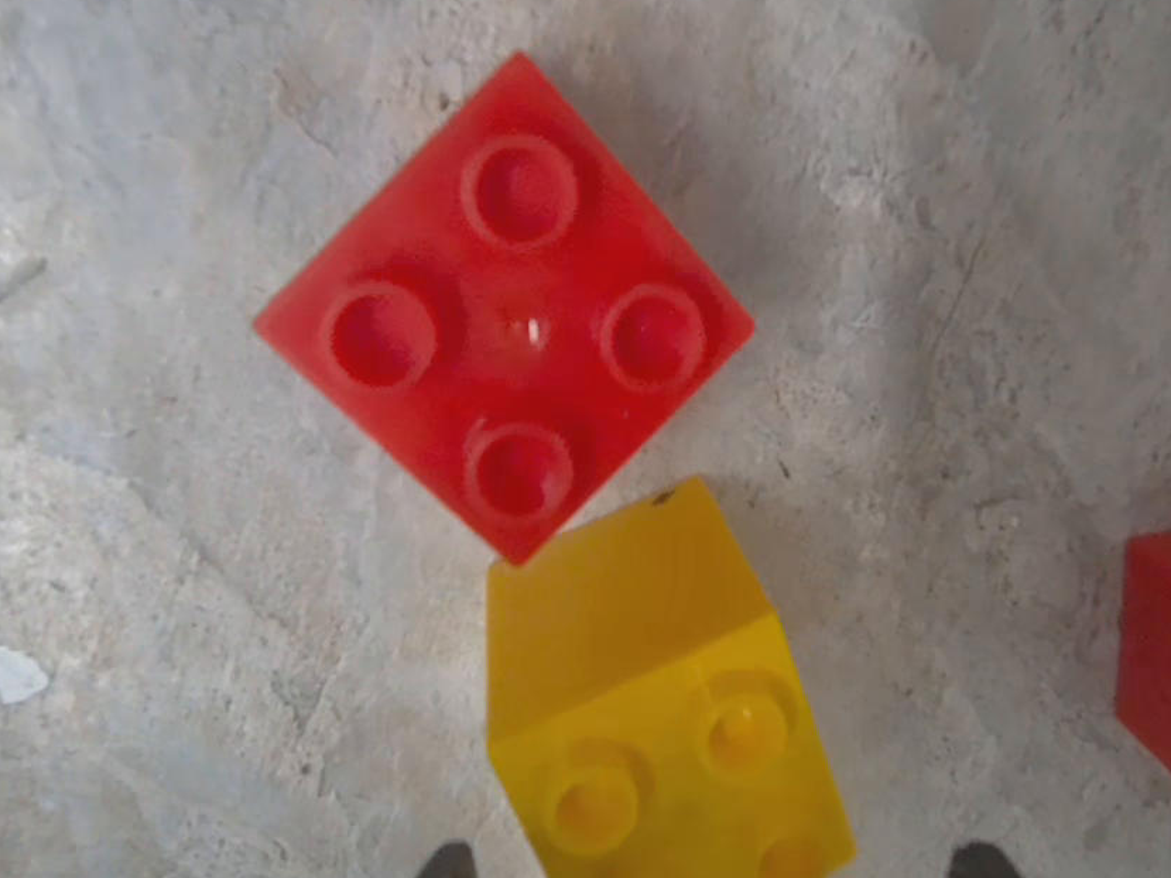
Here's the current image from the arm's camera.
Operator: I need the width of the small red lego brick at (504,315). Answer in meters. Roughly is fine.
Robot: Approx. 0.03 metres
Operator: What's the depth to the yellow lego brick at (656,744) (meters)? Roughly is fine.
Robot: Approx. 0.10 metres
